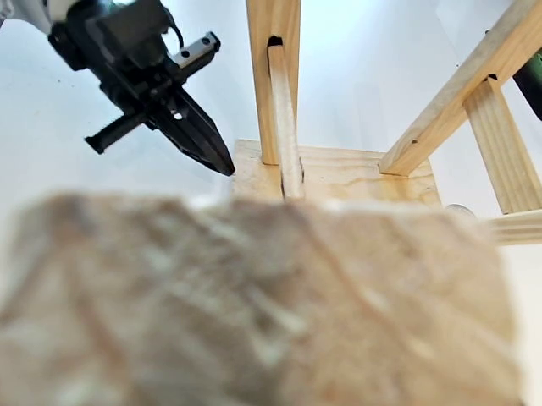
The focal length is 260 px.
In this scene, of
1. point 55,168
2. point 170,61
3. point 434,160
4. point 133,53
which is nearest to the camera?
point 133,53

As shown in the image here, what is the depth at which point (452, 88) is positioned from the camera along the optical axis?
20.3 cm

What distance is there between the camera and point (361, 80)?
37.8 cm

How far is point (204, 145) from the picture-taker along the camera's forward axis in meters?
0.201

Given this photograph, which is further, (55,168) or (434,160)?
(434,160)

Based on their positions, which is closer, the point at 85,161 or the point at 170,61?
the point at 170,61

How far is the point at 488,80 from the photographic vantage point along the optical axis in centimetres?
18.4

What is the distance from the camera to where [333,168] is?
11.49 inches

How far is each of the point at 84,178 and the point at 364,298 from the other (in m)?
0.285

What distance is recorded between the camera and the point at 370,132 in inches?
13.55

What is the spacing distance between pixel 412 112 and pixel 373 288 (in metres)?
0.322

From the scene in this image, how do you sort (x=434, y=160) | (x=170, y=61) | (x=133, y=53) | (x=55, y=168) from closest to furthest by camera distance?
(x=133, y=53) < (x=170, y=61) < (x=55, y=168) < (x=434, y=160)

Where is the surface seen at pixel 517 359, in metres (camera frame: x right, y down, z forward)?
(0.235, 0.140, 0.244)

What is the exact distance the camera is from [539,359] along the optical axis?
25.5 centimetres

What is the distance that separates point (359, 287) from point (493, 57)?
181mm

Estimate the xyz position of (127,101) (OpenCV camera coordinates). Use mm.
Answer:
(-108, -84, 189)

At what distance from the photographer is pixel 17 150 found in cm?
26.2

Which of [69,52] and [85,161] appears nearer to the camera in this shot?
[69,52]

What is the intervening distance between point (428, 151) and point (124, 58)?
265 millimetres

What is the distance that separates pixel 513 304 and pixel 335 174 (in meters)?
0.236

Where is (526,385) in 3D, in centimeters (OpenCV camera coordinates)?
(23.8, 16.1, 23.4)

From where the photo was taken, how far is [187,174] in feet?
0.927

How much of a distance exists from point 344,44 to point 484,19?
1.144 feet
